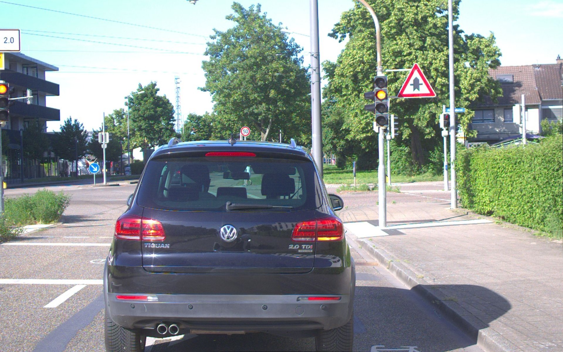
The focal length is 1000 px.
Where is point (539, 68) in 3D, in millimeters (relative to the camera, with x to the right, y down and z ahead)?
(20223, -8022, 78344)

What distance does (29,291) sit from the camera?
1172 cm

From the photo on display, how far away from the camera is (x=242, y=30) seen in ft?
234

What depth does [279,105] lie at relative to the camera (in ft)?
229

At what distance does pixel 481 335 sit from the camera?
843 centimetres

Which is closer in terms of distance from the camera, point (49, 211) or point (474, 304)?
point (474, 304)

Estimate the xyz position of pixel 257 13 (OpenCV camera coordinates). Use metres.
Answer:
(-1.62, -11.33, 72.02)

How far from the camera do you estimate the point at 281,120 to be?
233 ft

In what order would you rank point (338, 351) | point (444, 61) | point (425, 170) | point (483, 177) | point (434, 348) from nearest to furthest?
point (338, 351)
point (434, 348)
point (483, 177)
point (444, 61)
point (425, 170)

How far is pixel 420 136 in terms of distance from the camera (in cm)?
5379

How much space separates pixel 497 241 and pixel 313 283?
34.8 feet

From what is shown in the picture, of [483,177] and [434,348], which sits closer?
[434,348]

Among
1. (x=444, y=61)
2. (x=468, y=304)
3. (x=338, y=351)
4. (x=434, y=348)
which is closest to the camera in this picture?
(x=338, y=351)

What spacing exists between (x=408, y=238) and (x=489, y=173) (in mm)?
4575

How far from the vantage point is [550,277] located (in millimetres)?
11876

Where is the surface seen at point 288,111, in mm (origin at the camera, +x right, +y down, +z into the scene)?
(658, -4384, 72116)

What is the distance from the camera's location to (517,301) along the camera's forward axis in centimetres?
1000

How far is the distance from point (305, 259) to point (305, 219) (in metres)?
0.27

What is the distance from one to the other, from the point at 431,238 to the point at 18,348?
11.4 m

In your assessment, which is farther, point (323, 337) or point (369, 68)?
point (369, 68)

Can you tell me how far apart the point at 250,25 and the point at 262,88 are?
471cm

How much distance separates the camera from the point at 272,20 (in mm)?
68517

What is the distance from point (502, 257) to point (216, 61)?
60.6 metres
